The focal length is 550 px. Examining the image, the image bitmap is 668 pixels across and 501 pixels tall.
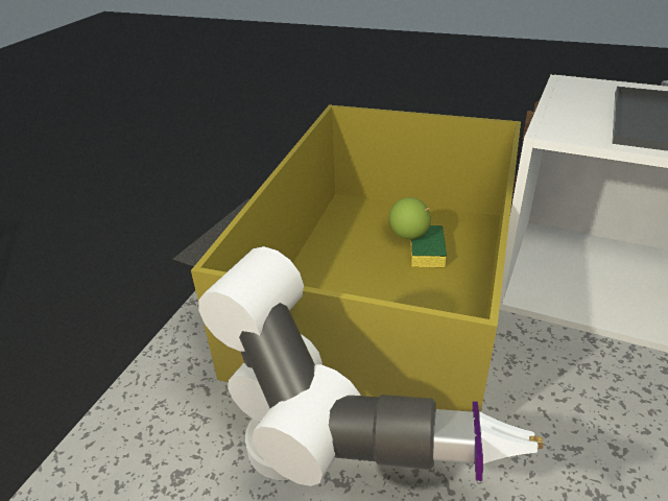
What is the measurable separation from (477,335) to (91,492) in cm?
54.0

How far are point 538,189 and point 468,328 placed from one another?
1.897ft

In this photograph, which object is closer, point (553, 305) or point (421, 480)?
point (421, 480)

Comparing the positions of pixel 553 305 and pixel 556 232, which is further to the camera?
pixel 556 232

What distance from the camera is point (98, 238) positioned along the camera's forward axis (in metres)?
2.564

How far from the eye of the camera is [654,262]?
105.1cm

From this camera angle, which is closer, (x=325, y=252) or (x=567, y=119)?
(x=567, y=119)

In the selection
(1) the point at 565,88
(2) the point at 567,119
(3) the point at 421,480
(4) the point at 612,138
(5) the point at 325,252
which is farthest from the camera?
(5) the point at 325,252

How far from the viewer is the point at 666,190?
1021 millimetres

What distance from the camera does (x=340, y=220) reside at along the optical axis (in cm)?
122.6

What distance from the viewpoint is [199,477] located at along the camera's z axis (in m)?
0.739

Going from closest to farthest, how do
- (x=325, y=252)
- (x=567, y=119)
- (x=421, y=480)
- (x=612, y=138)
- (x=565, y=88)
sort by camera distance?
(x=421, y=480) → (x=612, y=138) → (x=567, y=119) → (x=565, y=88) → (x=325, y=252)

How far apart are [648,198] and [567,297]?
0.863 ft

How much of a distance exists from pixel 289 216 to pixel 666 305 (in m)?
0.683

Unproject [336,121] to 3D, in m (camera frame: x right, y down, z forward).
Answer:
(0.006, -0.282, 1.209)

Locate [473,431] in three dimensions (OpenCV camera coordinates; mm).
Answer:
(131, 170, 521)

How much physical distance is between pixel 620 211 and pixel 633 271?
125mm

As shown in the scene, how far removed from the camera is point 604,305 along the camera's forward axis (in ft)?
3.153

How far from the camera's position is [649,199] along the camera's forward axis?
1043mm

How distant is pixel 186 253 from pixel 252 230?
0.315 m

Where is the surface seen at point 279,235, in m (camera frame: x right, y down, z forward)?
(-0.100, -0.028, 1.011)

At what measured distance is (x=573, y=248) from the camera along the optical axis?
1.095 meters

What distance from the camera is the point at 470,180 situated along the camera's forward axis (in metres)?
1.192
